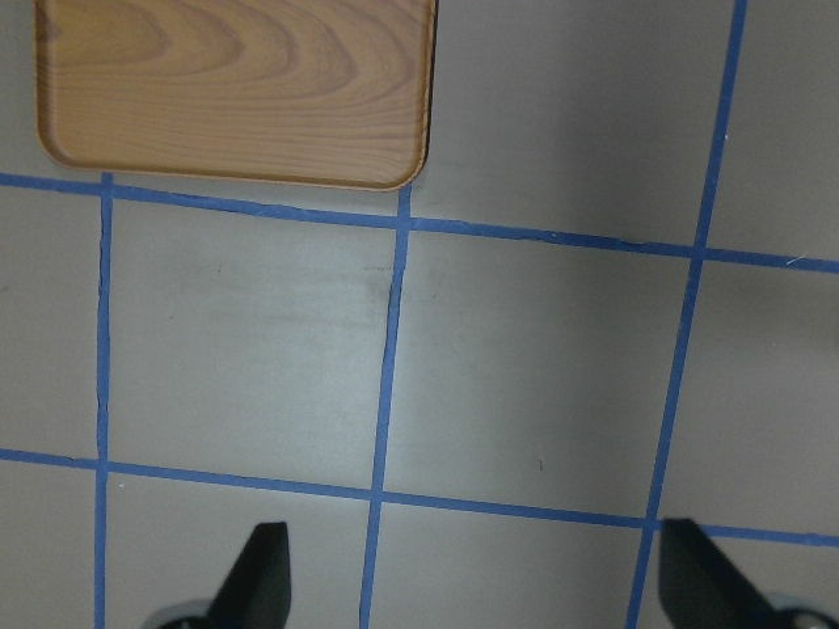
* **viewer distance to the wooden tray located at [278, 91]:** 475 mm
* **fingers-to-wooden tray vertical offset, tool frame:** up: 200 mm
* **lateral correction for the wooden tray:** left
